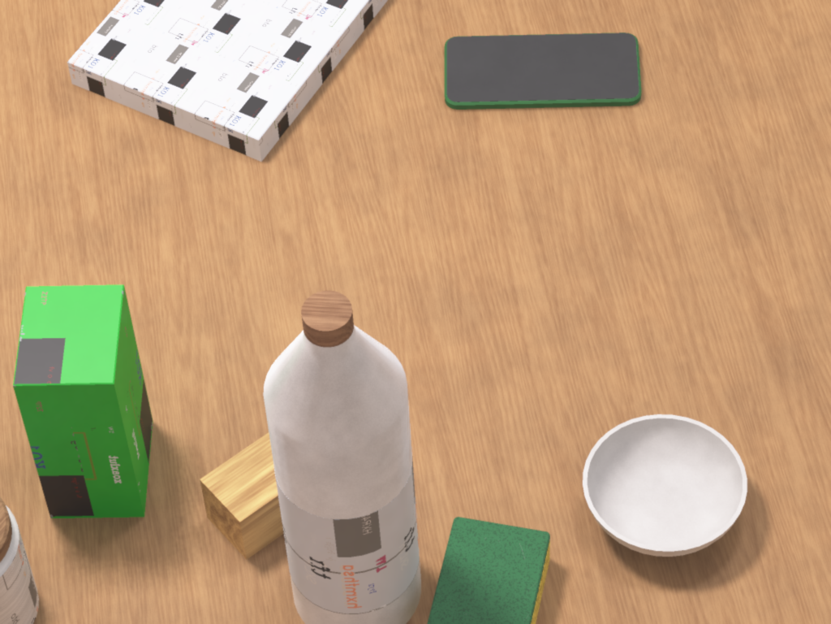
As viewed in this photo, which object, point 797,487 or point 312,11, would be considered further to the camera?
point 312,11

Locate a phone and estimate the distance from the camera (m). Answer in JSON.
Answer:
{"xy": [542, 71], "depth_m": 1.971}

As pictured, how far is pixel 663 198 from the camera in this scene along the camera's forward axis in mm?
1896

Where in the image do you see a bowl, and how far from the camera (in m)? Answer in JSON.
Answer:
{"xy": [665, 484], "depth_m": 1.732}

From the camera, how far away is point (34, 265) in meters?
1.880

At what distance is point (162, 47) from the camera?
1.977 meters

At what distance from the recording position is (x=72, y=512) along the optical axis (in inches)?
68.18

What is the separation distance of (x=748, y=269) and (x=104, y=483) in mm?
508

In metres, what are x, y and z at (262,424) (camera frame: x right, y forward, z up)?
(-0.110, 1.782, -0.081)

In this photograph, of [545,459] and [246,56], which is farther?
[246,56]

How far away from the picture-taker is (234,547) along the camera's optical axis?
1.719m

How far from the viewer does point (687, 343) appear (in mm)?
1811

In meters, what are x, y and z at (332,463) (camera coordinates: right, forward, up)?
(-0.050, 1.497, -0.091)

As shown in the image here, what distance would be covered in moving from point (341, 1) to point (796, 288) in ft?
1.462

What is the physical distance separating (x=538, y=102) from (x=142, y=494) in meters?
0.467

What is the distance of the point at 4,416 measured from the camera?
70.66 inches

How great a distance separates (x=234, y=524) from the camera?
5.537ft

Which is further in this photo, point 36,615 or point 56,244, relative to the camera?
point 56,244

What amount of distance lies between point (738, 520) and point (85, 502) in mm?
453
